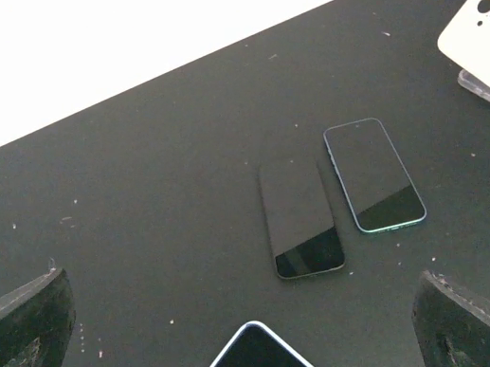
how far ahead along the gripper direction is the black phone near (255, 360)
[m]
about 0.144 metres

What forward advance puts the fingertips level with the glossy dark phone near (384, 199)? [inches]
about 10.6 inches

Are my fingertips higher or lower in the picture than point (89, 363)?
higher

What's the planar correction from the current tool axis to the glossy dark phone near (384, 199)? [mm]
right: 147 millimetres / down: 129 millimetres

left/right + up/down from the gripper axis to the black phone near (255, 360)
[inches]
right: 0.4 inches / down: 8.6 inches

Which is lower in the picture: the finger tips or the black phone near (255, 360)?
the black phone near (255, 360)

